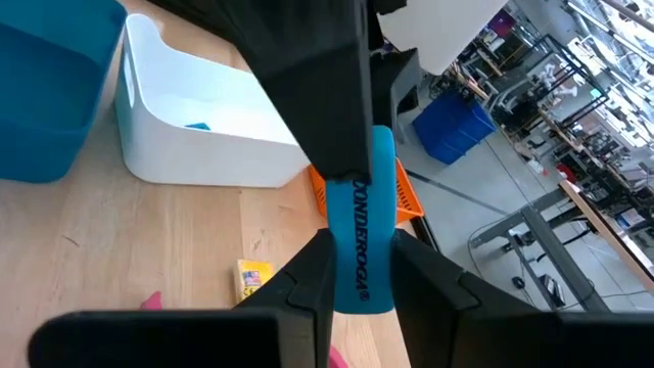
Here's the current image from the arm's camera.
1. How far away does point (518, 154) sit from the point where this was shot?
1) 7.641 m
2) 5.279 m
2) 5.279 m
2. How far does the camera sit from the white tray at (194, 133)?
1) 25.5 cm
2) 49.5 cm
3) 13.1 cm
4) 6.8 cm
1) 25.5 cm
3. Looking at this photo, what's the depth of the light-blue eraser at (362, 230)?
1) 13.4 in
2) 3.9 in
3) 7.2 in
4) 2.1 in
2) 3.9 in
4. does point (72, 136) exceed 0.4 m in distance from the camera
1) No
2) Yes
1) No
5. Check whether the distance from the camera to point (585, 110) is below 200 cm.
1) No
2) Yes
1) No
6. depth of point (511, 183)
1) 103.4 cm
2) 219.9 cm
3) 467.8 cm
3) 467.8 cm
